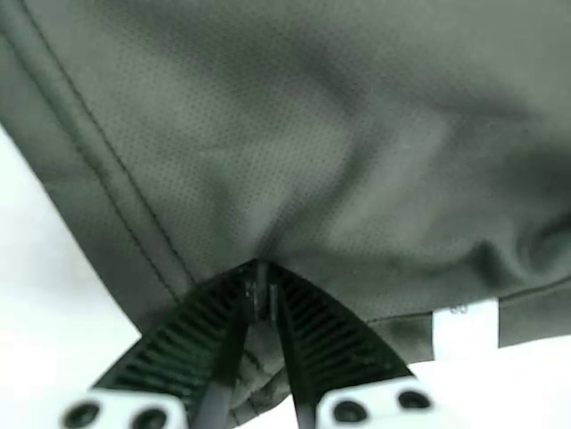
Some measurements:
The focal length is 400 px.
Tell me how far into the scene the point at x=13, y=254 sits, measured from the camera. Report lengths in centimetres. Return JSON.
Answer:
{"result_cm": 11.8}
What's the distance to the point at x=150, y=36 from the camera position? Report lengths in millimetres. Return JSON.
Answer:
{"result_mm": 97}
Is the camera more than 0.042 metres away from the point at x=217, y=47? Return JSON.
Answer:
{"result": true}
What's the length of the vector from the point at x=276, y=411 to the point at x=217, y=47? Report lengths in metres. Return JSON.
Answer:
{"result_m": 0.126}
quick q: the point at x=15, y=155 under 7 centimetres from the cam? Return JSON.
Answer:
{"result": false}
